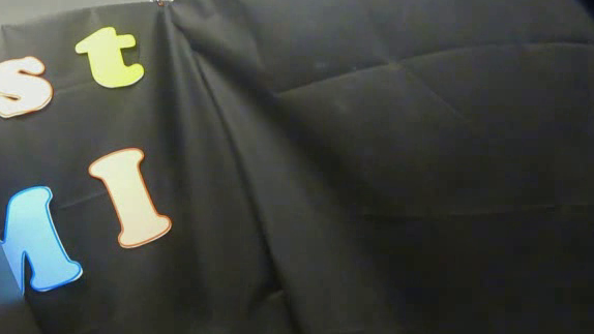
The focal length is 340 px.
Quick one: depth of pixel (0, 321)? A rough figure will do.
approximately 27 centimetres
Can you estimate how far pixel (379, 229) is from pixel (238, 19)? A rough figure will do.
approximately 72 centimetres
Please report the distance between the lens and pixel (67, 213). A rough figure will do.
approximately 70 centimetres
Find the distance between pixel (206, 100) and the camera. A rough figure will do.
approximately 97 centimetres
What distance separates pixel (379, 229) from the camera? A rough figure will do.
approximately 75 centimetres
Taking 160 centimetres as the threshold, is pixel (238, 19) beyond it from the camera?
no
